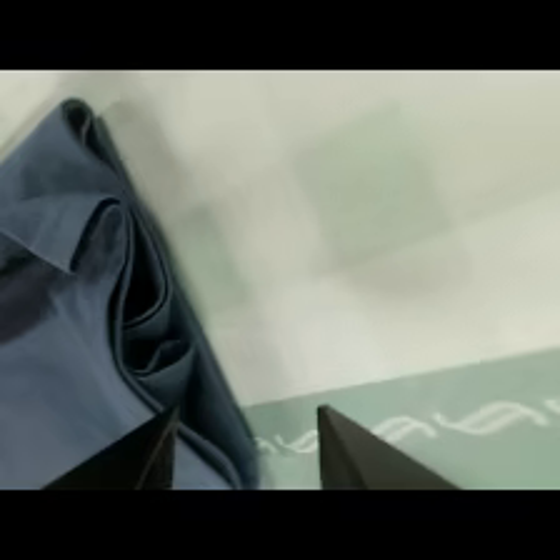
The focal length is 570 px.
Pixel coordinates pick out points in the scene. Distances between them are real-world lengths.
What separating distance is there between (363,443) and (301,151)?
9.9 centimetres

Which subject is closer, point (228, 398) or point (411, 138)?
point (411, 138)

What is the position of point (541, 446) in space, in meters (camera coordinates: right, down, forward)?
(0.096, 0.043, 0.185)

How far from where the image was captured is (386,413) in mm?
215

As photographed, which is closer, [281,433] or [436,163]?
[436,163]

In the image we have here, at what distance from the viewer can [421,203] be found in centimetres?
17.9

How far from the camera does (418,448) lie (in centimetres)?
21.3

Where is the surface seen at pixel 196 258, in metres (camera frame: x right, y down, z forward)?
(-0.020, -0.022, 0.242)

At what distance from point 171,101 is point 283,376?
117mm

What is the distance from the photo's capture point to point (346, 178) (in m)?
0.190

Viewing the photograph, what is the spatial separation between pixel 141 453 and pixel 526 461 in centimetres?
12.6

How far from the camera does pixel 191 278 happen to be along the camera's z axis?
24.8cm

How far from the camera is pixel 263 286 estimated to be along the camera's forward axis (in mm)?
227

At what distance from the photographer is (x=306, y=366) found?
0.229 metres

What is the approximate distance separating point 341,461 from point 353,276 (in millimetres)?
68

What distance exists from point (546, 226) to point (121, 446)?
0.437 ft

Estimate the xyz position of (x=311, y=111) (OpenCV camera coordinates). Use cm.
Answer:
(2.2, -6.5, 18.8)

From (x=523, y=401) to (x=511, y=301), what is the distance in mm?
34

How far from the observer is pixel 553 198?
0.518 ft

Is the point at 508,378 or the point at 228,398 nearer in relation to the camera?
the point at 508,378

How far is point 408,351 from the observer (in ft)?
0.656
